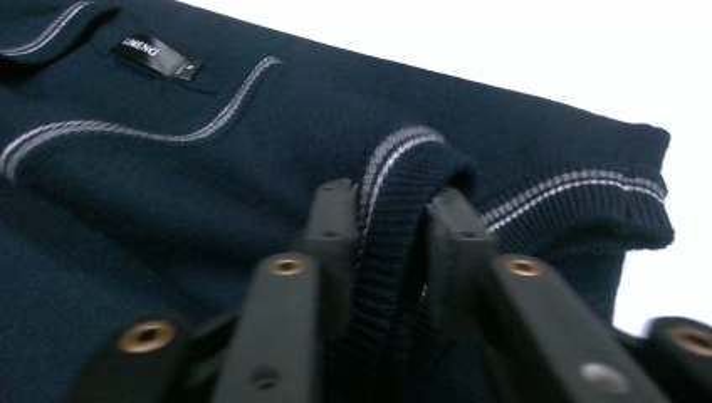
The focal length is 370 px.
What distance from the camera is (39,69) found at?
0.700 ft

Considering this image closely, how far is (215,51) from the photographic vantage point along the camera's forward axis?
0.658 ft

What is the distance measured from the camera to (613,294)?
10.6 centimetres

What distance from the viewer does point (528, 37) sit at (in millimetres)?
231

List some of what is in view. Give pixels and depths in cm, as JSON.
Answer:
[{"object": "small black label", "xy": [158, 56], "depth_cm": 20.3}, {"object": "striped cuff", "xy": [390, 244], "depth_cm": 9.3}]

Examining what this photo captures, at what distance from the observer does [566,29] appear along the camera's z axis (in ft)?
0.778

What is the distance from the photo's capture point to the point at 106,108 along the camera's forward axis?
0.188 metres

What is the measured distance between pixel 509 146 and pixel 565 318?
103mm

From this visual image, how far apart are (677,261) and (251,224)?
0.528 feet

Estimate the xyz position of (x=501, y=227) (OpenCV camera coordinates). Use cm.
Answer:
(4.3, 0.8, 10.7)

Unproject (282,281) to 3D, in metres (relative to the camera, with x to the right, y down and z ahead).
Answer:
(-0.013, 0.015, 0.066)

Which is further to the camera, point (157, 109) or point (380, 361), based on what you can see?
point (157, 109)

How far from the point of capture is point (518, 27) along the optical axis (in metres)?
0.237

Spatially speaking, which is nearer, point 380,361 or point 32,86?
point 380,361

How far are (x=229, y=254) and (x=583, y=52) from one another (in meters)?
0.233

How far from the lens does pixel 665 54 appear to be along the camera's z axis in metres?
0.219

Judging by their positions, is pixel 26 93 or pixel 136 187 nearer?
pixel 136 187
